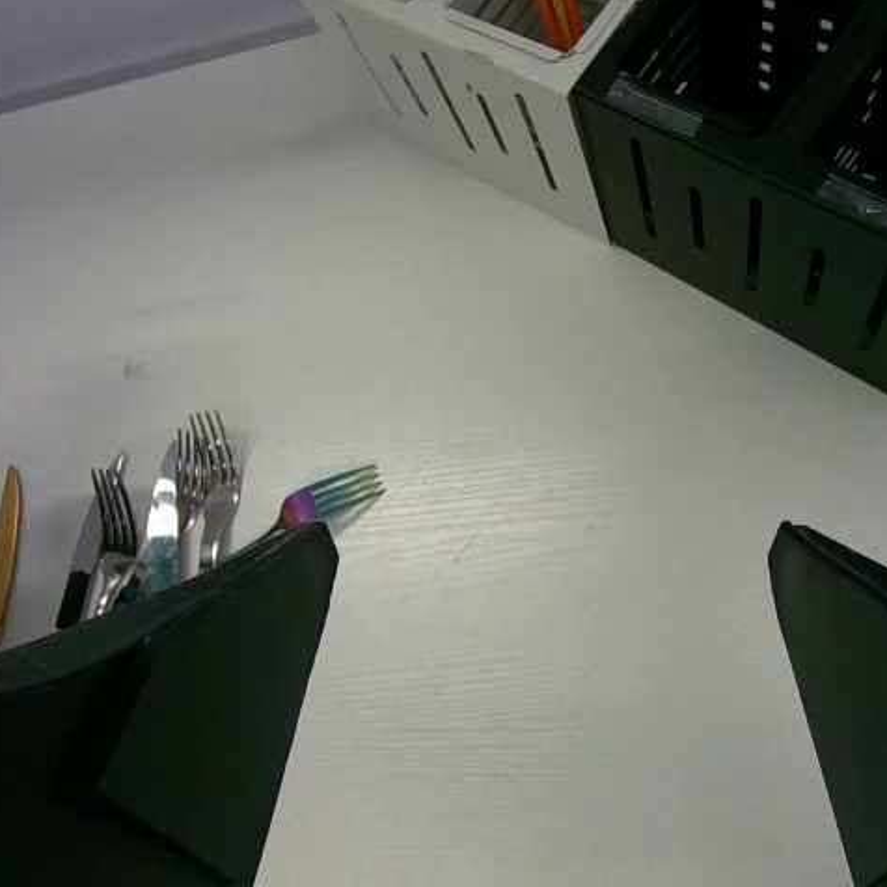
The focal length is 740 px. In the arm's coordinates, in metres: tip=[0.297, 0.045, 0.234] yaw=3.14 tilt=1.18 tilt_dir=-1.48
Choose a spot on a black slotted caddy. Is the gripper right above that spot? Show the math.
Black slotted caddy: pixel (833, 217)
Going straight down, the gripper lands at: (655, 622)
Gap right in the picture ≈ 0.085 m
Gap up in the picture ≈ 0.138 m
Picture right, in the arm's axes = (cos(yaw), sin(yaw)) = (cos(3.14), sin(3.14)) = (-1.000, 0.002)
Picture up, in the arm's axes = (-sin(yaw), cos(yaw)) = (-0.002, -1.000)
Move = gap right * picture right + gap up * picture up = 0.085 * (-1.000, 0.002) + 0.138 * (-0.002, -1.000) = (-0.085, -0.138) m
Target = tip + move = (0.297, 0.045) + (-0.085, -0.138) = (0.212, -0.093) m
Distance to move = sqrt((-0.085)^2 + (-0.138)^2) = 0.162 m
Lined up (within 0.02 m)? 0.162 >= 0.02, so no
